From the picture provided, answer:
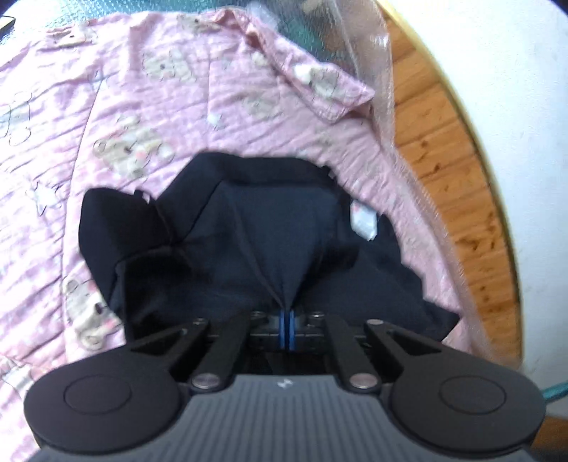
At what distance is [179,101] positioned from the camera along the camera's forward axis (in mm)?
227

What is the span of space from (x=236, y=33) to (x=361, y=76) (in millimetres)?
301

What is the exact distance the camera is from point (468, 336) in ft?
2.313

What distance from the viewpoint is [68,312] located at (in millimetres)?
118

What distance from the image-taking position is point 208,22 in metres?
0.281

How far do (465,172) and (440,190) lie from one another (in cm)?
8.7

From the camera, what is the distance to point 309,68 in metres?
0.395

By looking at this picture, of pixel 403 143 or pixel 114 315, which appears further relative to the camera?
pixel 403 143

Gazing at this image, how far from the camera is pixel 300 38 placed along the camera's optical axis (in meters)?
0.436

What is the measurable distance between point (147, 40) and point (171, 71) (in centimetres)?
6.3

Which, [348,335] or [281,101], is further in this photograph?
[281,101]

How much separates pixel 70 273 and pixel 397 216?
54.9 cm

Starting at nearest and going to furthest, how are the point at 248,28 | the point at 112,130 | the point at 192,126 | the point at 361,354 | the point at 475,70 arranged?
the point at 361,354 < the point at 112,130 < the point at 192,126 < the point at 248,28 < the point at 475,70

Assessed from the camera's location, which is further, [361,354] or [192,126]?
[192,126]

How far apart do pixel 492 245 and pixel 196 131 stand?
748mm

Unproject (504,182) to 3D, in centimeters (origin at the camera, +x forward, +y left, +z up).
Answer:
(47.8, -54.2, 14.1)

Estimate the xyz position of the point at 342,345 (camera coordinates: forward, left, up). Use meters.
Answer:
(0.074, -0.017, -0.033)

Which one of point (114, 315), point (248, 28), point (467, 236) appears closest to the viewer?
point (114, 315)

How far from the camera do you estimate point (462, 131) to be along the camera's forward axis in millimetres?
477

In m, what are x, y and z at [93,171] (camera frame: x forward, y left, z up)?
(0.153, 0.146, 0.050)

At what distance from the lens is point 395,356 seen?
0.217 feet

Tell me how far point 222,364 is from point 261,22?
0.462 metres

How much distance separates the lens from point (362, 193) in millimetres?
434
